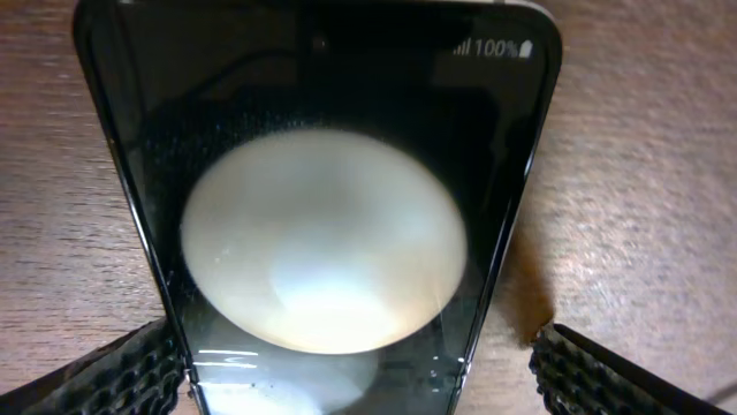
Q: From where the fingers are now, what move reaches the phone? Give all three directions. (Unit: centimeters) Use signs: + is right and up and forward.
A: [0.9, 6.5, -1.0]
